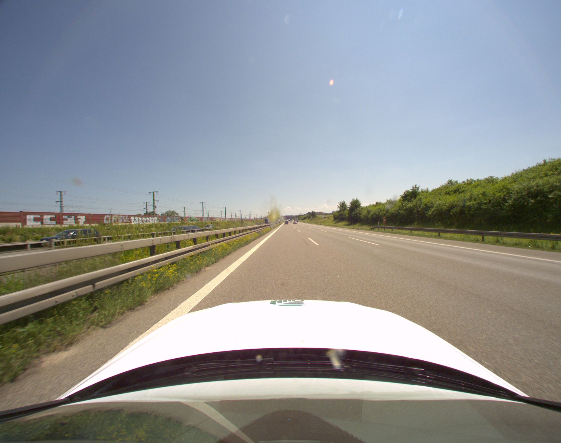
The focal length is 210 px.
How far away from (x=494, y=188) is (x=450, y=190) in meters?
13.1

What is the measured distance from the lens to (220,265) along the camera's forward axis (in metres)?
7.28

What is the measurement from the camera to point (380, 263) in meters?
7.27

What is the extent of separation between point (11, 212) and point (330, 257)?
44.4 meters

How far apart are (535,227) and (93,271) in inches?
1159

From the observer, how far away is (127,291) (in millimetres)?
3787

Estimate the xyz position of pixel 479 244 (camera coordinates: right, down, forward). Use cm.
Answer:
(1161, 142, 1249)

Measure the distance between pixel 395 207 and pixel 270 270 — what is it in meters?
39.7

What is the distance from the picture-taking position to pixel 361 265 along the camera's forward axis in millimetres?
7028

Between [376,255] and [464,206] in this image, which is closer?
[376,255]

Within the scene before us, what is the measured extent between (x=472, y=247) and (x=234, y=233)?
13755 mm

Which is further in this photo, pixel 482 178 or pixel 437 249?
pixel 482 178

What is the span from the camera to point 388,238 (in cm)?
1755

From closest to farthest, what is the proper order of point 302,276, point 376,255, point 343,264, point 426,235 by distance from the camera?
1. point 302,276
2. point 343,264
3. point 376,255
4. point 426,235

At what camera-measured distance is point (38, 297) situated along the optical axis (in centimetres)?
268

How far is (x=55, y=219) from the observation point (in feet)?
113

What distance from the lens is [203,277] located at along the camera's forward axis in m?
5.91

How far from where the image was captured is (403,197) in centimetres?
4103

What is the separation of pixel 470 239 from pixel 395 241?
4972 mm

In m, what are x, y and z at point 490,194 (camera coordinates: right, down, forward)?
(21.01, -2.62, 21.43)

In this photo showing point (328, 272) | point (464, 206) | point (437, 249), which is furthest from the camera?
point (464, 206)

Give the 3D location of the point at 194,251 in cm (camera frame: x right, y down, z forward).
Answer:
(-309, 104, 716)

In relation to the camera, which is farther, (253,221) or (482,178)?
(482,178)
